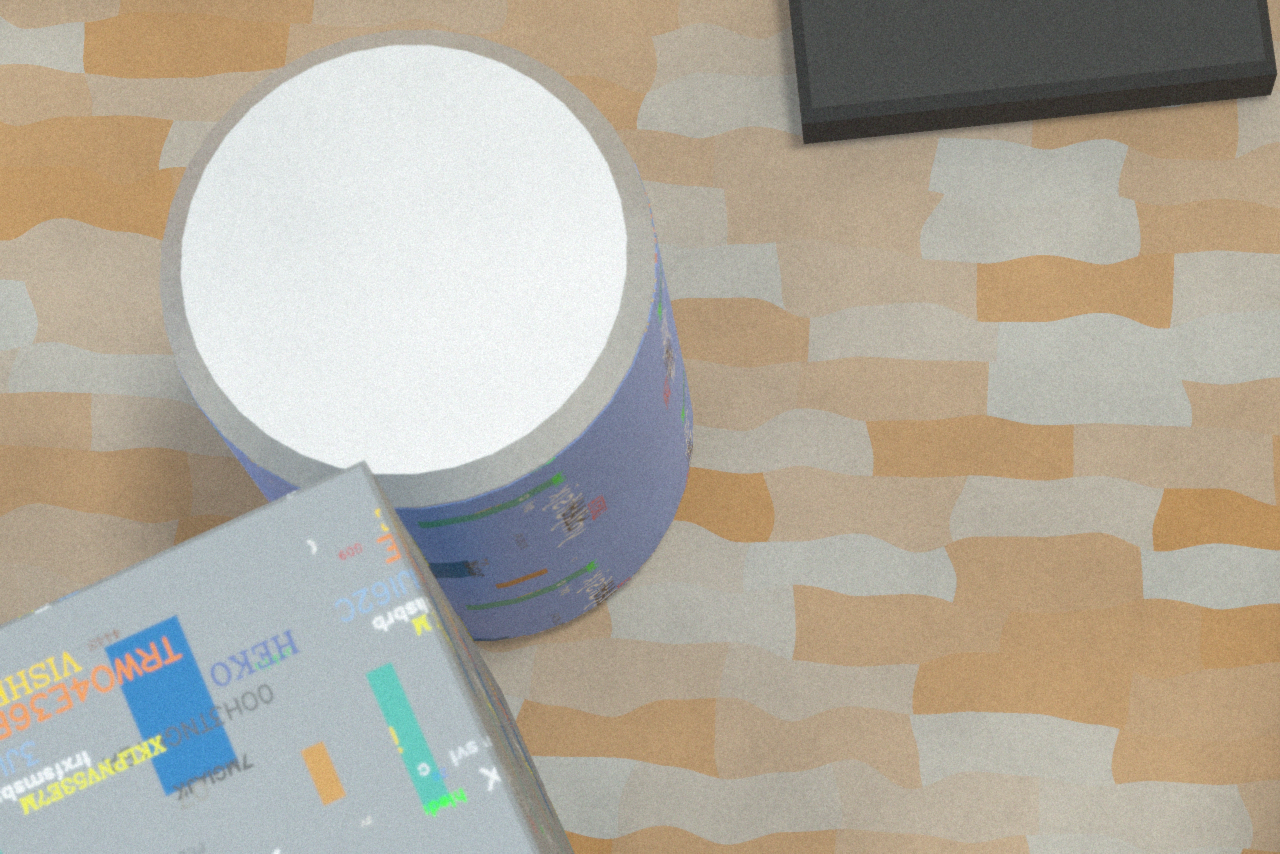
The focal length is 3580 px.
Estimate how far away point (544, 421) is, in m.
0.518
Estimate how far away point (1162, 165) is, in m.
0.636
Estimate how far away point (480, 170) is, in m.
0.528
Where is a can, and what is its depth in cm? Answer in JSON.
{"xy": [440, 314], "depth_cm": 52.3}
